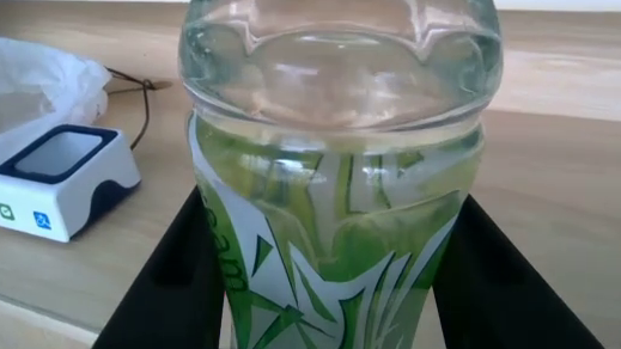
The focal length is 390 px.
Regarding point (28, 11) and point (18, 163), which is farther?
point (28, 11)

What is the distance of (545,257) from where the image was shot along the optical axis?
1.200 ft

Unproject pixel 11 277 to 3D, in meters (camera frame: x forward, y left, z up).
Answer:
(0.352, 0.276, -0.096)

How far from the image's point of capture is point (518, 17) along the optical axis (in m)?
0.547

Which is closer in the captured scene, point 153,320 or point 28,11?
point 153,320

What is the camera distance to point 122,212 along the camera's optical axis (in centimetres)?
43.0

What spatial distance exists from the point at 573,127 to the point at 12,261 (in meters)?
0.698

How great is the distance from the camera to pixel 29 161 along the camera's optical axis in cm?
39.7

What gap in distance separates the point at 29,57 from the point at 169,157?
36.3 centimetres

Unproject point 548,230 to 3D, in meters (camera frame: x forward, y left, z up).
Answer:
(0.395, -0.232, -0.055)

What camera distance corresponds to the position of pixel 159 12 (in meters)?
0.749

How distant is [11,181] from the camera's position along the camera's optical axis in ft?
1.200

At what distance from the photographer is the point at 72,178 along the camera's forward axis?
1.227 feet

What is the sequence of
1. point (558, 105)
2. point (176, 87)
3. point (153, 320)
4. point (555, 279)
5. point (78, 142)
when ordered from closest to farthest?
point (153, 320), point (555, 279), point (78, 142), point (558, 105), point (176, 87)

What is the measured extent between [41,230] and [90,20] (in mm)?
604

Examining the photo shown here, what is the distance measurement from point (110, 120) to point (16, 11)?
18.92 inches

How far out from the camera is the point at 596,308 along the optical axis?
1.050 feet
